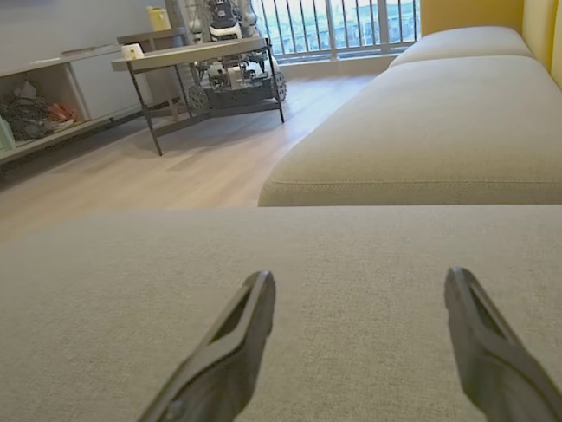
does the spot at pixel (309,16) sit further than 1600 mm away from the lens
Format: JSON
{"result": true}
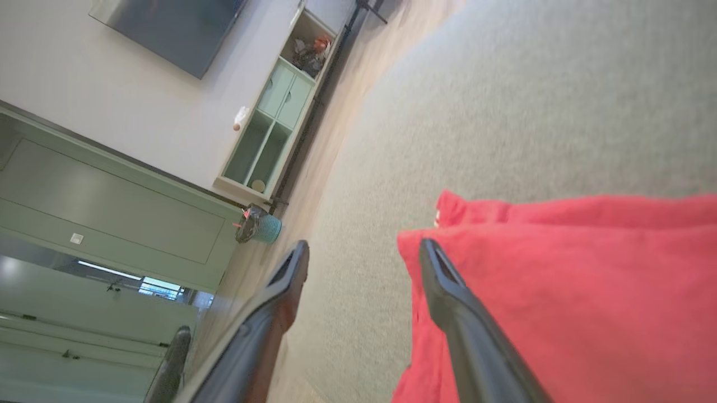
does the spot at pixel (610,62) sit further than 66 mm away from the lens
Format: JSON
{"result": true}
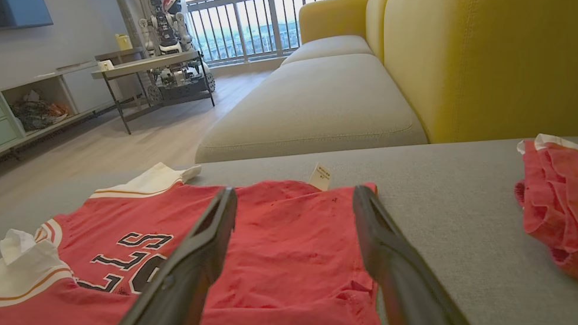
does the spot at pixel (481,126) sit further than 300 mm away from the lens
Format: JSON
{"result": true}
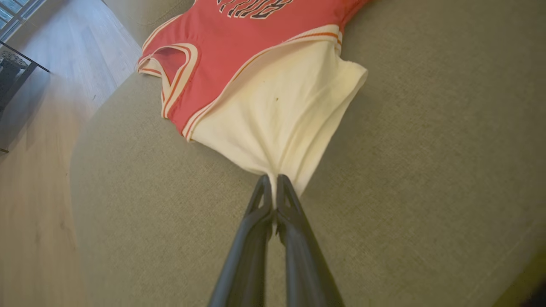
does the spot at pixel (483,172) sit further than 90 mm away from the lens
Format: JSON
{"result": true}
